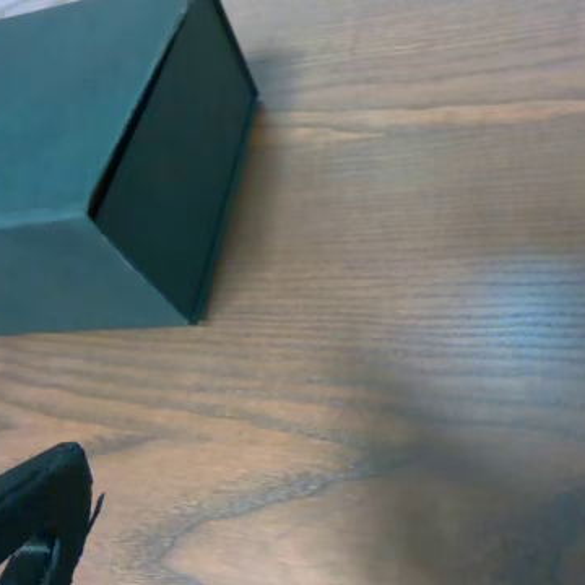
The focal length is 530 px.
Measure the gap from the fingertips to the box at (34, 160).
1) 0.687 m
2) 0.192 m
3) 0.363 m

2

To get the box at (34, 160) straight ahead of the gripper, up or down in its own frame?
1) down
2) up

2

